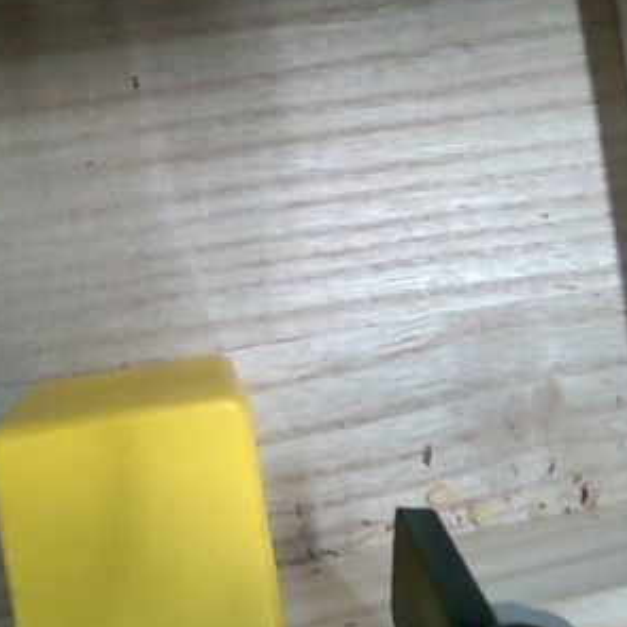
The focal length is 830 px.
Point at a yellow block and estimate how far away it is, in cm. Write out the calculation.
Position in the image: (126, 470)
Endpoints: (3, 544), (263, 501)
Size in pixels = sqrt((263 - 3)^2 + (544 - 501)^2) = 264 px
Actual size ≈ 4.9 cm
Depth = focal length * actual size / size in pixels = 830 * 4.9 / 264 = 15.4 cm
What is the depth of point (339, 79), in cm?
20.2
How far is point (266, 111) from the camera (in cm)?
20.2
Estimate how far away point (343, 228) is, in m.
0.203
